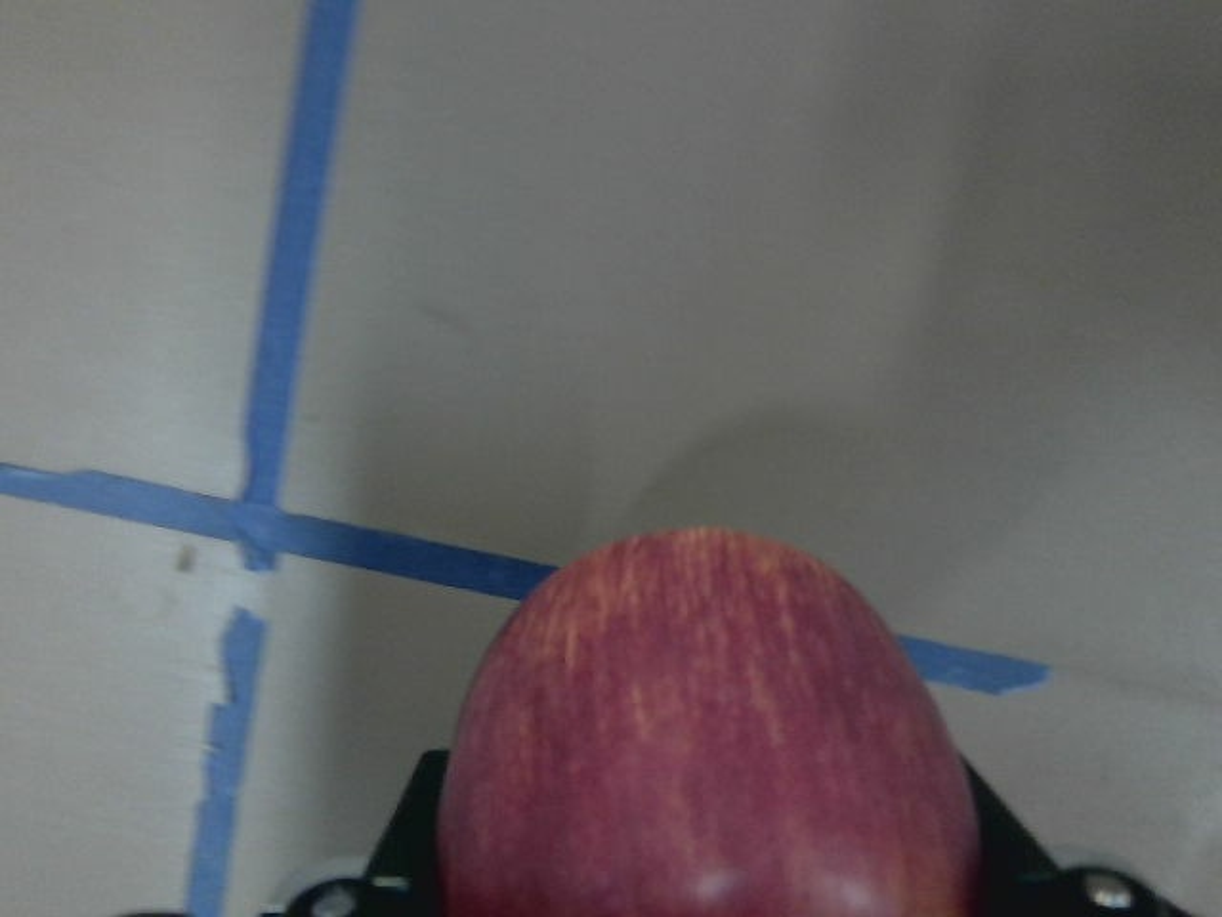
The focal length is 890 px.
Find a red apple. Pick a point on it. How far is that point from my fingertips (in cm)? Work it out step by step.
Where the fingertips would meet: pixel (684, 779), depth ~ 16.0 cm
Red apple: pixel (697, 730), depth ~ 11.0 cm
Forward = object depth - fingertip depth = 11.0 - 16.0 = -5.0 cm
Right of the fingertips ~ -0.2 cm
Down from the fingertips ~ -2.4 cm
Distance = sqrt(forward**2 + right**2 + down**2) = sqrt((-5.0)**2 + (-0.2)**2 + (-2.4)**2) = 5.5 cm
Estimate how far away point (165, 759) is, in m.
0.21
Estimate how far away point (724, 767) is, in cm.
10.8
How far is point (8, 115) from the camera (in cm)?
18.0
